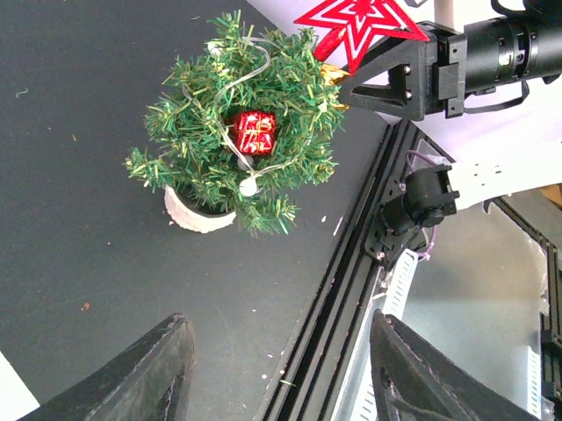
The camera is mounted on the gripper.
Q1. The spot at (176, 290) — depth in mm? Leave out the unit.
A1. 431

Q2. The spot at (310, 169) — depth in mm? Leave out the unit.
A2. 308

Q3. The spot at (154, 264) — depth in mm? Leave out the unit.
A3. 430

Q4. The spot at (77, 170) — depth in mm? Leave out the unit.
A4. 429

Q5. The spot at (291, 384) — depth in mm? Leave out the unit.
A5. 461

Q6. The spot at (94, 361) — depth in mm? Leave out the unit.
A6. 363

Q7. Please tell me the depth of the spot at (294, 153) as seen from the camera. Use mm. Leave out the unit.
A7. 288

Q8. Estimate the distance that separates the spot at (176, 290) and the spot at (294, 153). Use mm. Leave out the unit.
A8. 249

